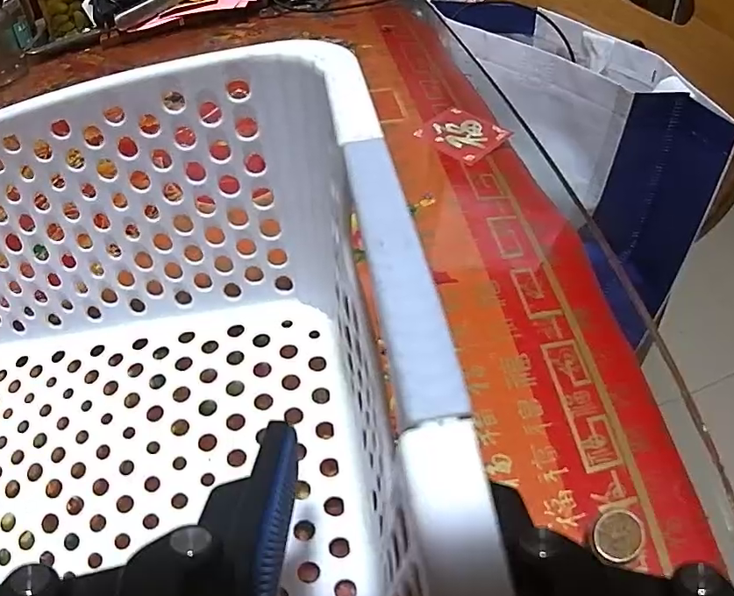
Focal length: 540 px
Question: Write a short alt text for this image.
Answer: A robotic gripper holding the edge of a white basket on a festive red tabletop.

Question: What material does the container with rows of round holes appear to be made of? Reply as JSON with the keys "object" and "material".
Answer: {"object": "container with round holes", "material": "plastic"}

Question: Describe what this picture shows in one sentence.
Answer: A dark gripper grasps the side of a white perforated basket on a table with a red and orange covering decorated with gold Chinese characters, with a white and blue bag beside the table.

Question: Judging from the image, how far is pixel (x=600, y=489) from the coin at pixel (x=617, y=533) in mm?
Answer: Approximately 20 millimetres

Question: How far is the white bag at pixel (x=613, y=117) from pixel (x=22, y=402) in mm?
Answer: Approximately 484 millimetres

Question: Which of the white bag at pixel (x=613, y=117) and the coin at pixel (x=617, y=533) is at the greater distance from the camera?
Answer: The white bag

